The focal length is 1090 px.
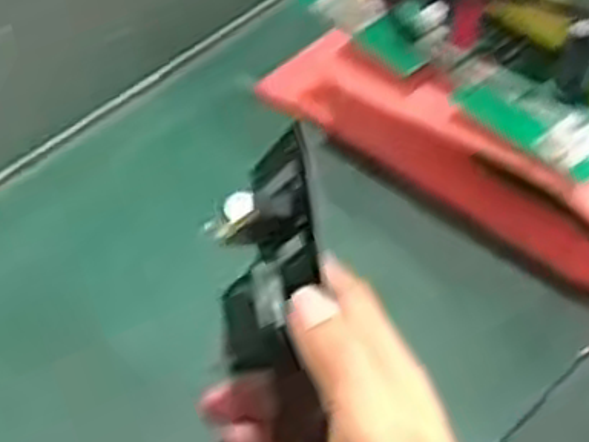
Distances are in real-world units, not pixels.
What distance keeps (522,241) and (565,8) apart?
109mm

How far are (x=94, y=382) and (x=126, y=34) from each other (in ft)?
1.37

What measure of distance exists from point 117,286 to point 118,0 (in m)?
0.40

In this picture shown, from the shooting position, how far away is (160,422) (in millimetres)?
476

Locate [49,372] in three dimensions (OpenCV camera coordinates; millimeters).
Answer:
(-107, 67, 486)

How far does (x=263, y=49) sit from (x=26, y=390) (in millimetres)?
238

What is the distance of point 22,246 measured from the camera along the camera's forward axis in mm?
502

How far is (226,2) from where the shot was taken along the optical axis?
793 millimetres

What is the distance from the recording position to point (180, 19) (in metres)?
0.82

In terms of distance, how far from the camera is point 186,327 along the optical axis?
0.48 m

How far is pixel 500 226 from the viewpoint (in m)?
0.52

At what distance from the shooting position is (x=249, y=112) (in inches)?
22.64

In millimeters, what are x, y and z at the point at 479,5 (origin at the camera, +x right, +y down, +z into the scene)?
(90, -105, 530)

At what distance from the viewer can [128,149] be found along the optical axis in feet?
1.75

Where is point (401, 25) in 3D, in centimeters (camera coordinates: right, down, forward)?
(5.3, -9.7, 54.4)

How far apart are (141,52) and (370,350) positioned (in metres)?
0.51

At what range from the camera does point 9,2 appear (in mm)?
870
